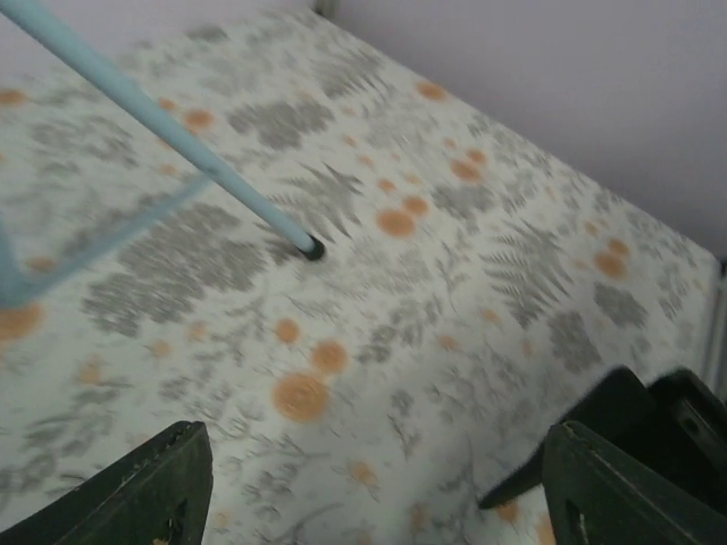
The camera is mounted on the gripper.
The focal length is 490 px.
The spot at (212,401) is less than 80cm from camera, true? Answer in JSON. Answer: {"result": true}
